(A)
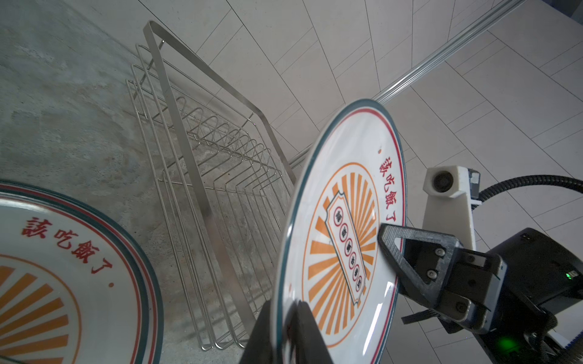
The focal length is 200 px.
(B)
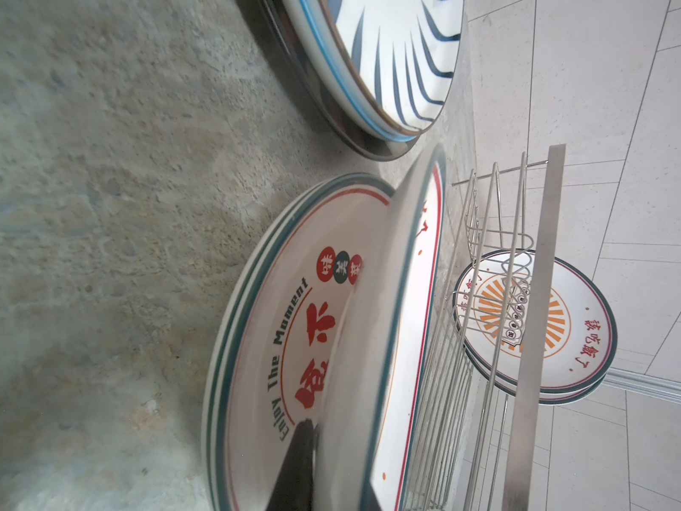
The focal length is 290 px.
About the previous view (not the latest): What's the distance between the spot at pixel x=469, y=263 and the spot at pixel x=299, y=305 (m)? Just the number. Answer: 0.196
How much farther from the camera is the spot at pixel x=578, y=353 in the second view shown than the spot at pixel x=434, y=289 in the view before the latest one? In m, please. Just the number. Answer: 0.183
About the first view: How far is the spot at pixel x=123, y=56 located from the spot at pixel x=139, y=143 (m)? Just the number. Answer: 0.192
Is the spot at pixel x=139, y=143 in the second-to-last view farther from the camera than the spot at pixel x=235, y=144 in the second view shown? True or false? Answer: True.
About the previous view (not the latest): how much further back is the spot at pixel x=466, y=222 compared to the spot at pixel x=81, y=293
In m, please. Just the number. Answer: 0.049
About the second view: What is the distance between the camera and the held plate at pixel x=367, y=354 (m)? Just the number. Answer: 0.064
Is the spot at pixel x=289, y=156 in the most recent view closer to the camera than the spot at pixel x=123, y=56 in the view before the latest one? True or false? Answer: True.
